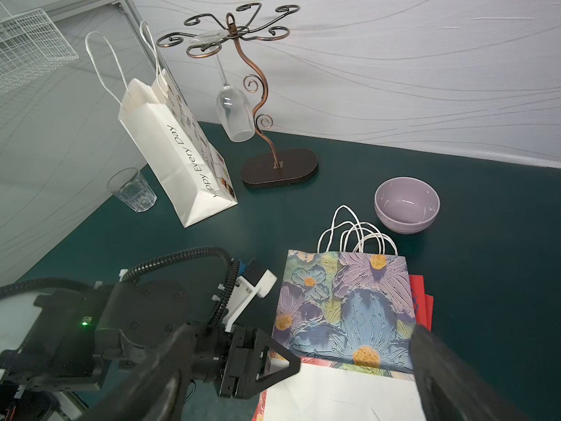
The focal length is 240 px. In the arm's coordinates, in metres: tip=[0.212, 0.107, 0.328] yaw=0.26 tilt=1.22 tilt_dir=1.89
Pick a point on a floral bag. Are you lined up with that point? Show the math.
Floral bag: at (344, 312)
Spot straight below the gripper: (334, 411)
Gap right in the picture: about 0.027 m
Gap up in the picture: about 0.111 m
Picture right, in the arm's axes = (cos(yaw), sin(yaw)) = (cos(0.26), sin(0.26)) = (0.966, 0.257)
Picture up, in the arm's axes = (-sin(yaw), cos(yaw)) = (-0.257, 0.966)
Move = gap right * picture right + gap up * picture up = 0.027 * (0.966, 0.257) + 0.111 * (-0.257, 0.966) = (-0.002, 0.114) m
Target = tip + move = (0.212, 0.107) + (-0.002, 0.114) = (0.210, 0.221) m
Length of the move = sqrt((-0.002)^2 + 0.114^2) = 0.114 m
Lined up (within 0.02 m)? 0.114 >= 0.02, so no
